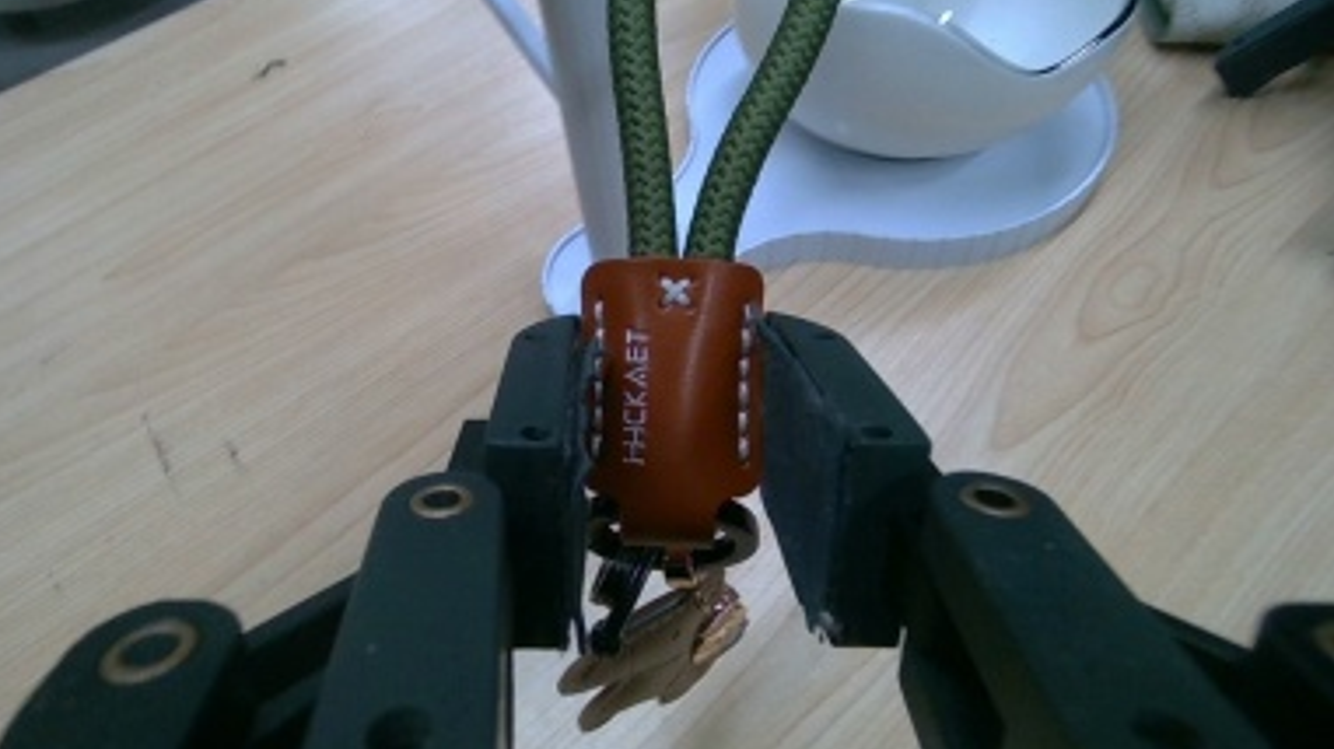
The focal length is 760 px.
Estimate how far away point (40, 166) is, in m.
0.37
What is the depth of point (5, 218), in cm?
34.7
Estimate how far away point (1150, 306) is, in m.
0.26
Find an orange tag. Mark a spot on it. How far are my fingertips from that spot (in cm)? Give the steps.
Where the fingertips would meet: at (660, 386), depth ≈ 11.4 cm
Orange tag: at (670, 309), depth ≈ 9.4 cm
Forward = object depth - fingertip depth = 9.4 - 11.4 = -2.0 cm
Right of the fingertips ≈ 0.0 cm
Down from the fingertips ≈ -1.1 cm
Total distance = sqrt(forward^2 + right^2 + down^2) = sqrt((-2.0)^2 + 0.0^2 + (-1.1)^2) = 2.3 cm
